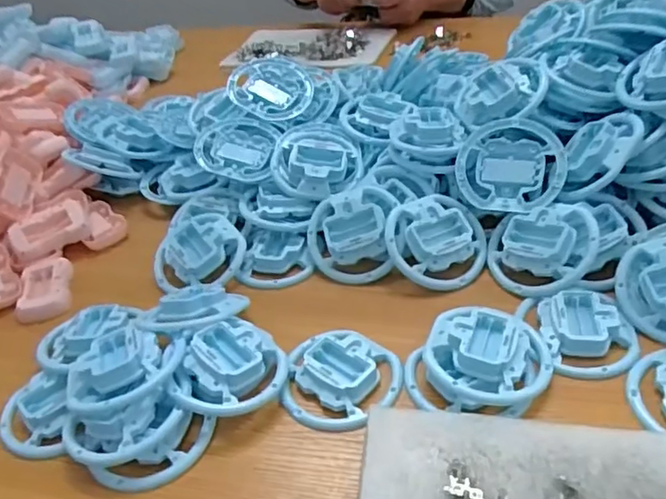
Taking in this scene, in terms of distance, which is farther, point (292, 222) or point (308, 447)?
point (292, 222)

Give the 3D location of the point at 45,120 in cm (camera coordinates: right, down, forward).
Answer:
(-39.1, -17.5, 80.1)

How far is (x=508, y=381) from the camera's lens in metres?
0.452

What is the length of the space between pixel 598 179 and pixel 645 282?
0.110 metres

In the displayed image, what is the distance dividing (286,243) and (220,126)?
0.597ft

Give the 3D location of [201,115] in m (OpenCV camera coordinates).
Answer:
(-0.168, -0.171, 0.751)

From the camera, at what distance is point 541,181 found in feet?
1.924

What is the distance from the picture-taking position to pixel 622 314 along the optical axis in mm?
512

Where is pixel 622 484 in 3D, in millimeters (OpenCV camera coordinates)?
(195, 159, 398)

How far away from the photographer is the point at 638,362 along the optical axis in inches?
18.74

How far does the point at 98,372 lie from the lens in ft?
1.518

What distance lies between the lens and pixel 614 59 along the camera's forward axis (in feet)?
2.060

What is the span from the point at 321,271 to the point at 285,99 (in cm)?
25.0

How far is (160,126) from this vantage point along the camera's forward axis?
79.6 centimetres

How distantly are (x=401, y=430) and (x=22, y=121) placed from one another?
0.650 meters

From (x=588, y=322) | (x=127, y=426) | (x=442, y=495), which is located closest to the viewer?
(x=442, y=495)

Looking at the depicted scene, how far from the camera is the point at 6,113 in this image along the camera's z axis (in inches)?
30.92

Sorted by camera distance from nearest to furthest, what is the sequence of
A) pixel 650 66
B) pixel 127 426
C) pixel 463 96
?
pixel 127 426
pixel 650 66
pixel 463 96

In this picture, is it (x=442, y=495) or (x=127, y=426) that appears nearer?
(x=442, y=495)

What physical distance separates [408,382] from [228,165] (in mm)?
334

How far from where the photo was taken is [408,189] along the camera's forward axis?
2.034 feet

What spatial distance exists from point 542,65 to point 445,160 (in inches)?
5.81
